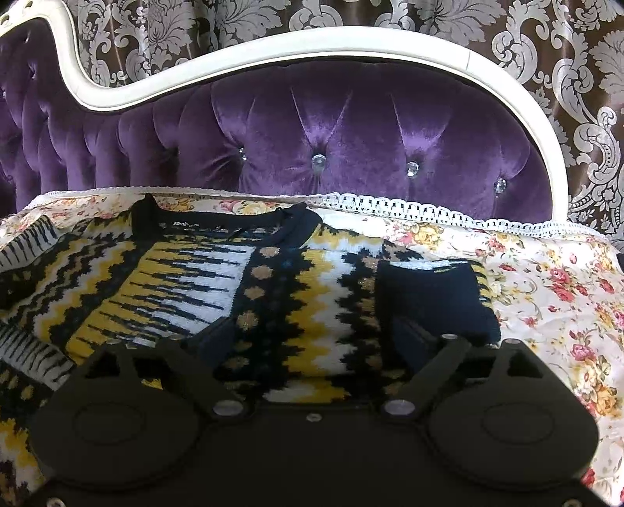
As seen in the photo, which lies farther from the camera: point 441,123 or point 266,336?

point 441,123

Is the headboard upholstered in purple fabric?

Yes, the headboard is covered in purple tufted fabric.

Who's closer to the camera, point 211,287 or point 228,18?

point 211,287

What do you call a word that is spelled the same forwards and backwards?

A word that reads the same in both directions is called a palindrome.

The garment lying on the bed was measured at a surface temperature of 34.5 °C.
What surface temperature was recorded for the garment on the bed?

34.5 °C

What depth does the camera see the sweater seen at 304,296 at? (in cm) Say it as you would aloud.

sixteen centimetres

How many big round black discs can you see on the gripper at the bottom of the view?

Two

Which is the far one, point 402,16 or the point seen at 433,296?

point 402,16

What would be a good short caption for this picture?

Patterned sweater on a floral bed

